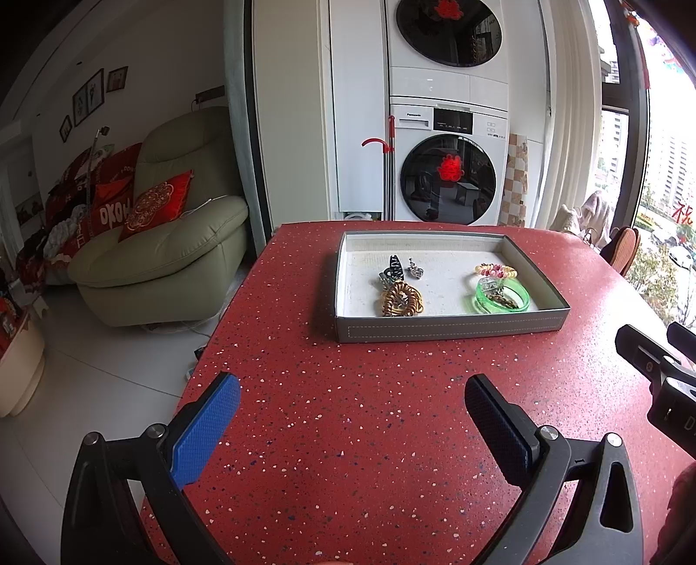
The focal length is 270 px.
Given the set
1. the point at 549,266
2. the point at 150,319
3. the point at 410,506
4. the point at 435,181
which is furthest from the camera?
the point at 435,181

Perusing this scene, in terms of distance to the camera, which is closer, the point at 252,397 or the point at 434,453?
the point at 434,453

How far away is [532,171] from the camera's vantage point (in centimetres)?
118.6

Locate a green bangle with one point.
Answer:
(503, 298)

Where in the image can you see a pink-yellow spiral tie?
[496, 272]

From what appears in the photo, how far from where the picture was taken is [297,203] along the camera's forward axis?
1.045 metres

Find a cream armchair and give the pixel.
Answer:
(165, 244)

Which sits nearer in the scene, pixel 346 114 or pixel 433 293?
pixel 433 293

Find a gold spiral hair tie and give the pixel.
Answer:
[403,300]

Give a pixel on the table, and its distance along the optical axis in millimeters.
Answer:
(348, 456), 185 millimeters

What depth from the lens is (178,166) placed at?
3.788ft

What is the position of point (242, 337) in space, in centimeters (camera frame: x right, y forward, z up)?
(-12.9, 30.0, -4.7)

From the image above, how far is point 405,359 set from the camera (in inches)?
10.33

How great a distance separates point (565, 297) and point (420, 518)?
381mm

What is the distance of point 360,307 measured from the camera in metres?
0.328

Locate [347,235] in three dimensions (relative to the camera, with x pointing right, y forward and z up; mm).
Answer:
(-5, 431, 101)

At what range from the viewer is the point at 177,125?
1.103 m

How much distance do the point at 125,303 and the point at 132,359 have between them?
285 mm

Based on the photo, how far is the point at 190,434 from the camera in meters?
0.065

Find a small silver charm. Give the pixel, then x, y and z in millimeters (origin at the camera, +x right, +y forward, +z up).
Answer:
(416, 267), at (94, 378, 42)

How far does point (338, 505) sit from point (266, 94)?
114.3 centimetres

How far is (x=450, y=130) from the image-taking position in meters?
1.019

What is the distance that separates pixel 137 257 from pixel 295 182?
70.8cm
